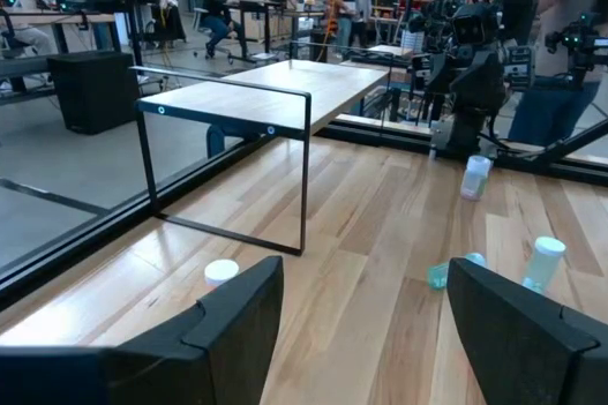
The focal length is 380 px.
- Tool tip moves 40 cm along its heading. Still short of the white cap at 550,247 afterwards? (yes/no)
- no
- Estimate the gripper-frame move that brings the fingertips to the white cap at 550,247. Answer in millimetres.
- right 190 mm, down 98 mm, forward 224 mm
